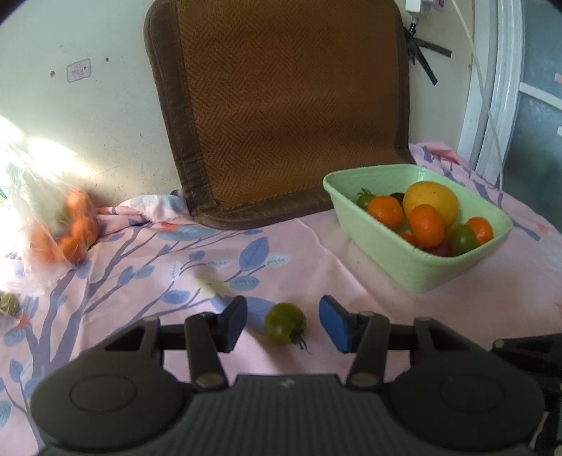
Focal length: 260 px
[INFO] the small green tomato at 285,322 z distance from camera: 15.8 cm
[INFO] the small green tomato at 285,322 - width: 2.6 cm
